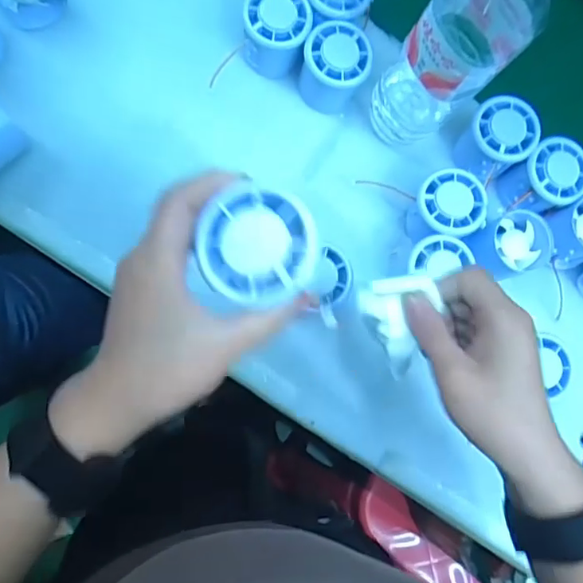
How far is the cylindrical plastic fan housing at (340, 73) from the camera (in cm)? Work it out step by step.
Endpoints: (334, 20), (334, 114)
Physical size ≈ 8.0 cm
Size in pixels = 114 - 20 = 94 px
Focal length ≈ 530 px
Distance from the camera = focal length · physical size / size in pixels = 530 · 8.0 / 94 = 45.1 cm
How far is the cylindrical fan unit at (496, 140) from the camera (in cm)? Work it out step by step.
Endpoints: (524, 101), (476, 177)
Physical size ≈ 7.8 cm
Size in pixels = √((524 - 476)² + (177 - 101)²) = 90 px
Distance from the camera = focal length · physical size / size in pixels = 530 · 7.8 / 90 = 45.9 cm
